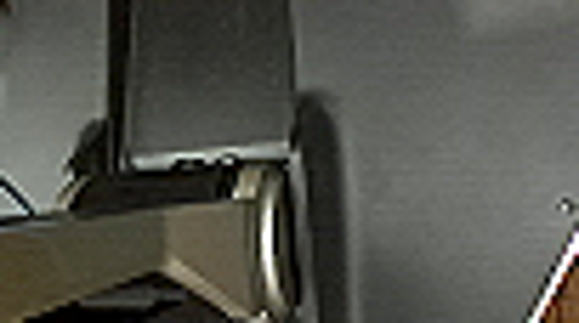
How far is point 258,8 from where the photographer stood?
0.479 metres

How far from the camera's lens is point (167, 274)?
25.7 cm

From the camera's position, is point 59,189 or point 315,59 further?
point 59,189

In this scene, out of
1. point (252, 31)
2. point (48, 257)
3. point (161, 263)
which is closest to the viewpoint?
point (48, 257)

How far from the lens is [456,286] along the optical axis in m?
0.369

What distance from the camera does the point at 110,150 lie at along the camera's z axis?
1.547 feet

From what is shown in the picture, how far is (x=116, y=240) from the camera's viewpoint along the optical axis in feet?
0.720

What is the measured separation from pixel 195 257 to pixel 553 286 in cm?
24.1

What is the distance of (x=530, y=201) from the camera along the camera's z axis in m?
0.366

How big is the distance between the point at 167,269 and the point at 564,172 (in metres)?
0.274

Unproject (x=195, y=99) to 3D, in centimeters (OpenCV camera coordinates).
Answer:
(-9.0, -6.0, 48.1)

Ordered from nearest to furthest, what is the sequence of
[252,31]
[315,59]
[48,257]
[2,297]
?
[2,297]
[48,257]
[315,59]
[252,31]

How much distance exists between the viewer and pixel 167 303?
27.6 centimetres

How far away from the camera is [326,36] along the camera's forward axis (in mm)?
417

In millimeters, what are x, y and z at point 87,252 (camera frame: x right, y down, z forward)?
(-81, 37, 202)

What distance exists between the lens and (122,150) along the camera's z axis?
1.591ft

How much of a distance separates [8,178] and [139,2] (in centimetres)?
22.5

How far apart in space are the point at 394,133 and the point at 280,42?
0.141 metres

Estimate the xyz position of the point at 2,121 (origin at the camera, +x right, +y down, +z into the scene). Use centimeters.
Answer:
(-29.7, -4.1, 51.1)

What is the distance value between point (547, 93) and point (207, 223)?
0.257m

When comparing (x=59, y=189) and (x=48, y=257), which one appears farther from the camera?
(x=59, y=189)

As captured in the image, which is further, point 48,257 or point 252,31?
point 252,31

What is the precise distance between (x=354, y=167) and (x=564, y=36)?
17.4 cm
